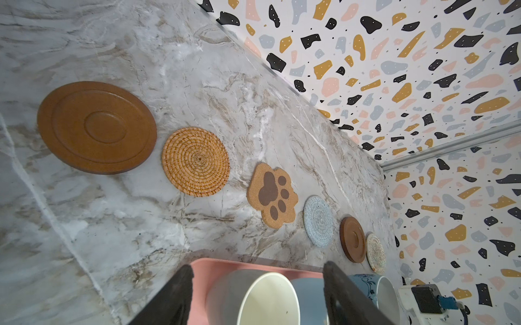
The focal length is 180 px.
Starting from the current fingertip position, how should the arm move in the gripper frame to reach the brown disc at (96, 125)? Use inches. No need to be exact.
7 in to the left; 1 in up; 6 in forward

The tan rattan round coaster at (196, 163): how far in front of the fingers, along the direction the hand points? Use inches. No need to be exact.
8 in

distance camera the salmon-pink tray at (210, 269)
Use inches. No need to be exact.
10 in

What lateral correction lines the TCP up with the tan rattan round coaster at (196, 163)? Use inches. No need to be exact.
4 in to the left

Should the end effector go left or right so it's aligned with the salmon-pink tray at (210, 269)?
Left

